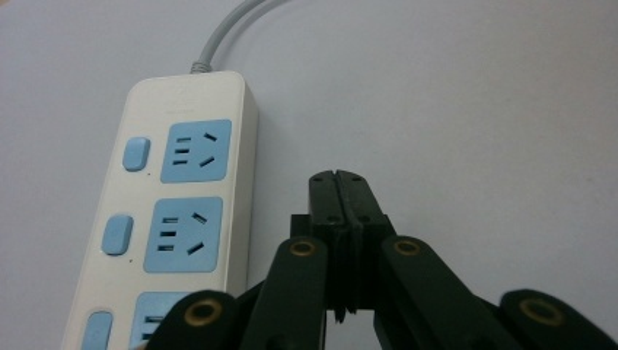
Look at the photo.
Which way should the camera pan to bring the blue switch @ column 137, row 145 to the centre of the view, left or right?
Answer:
left
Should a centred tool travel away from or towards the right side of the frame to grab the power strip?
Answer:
away from
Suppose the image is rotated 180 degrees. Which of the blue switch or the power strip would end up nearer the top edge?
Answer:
the power strip
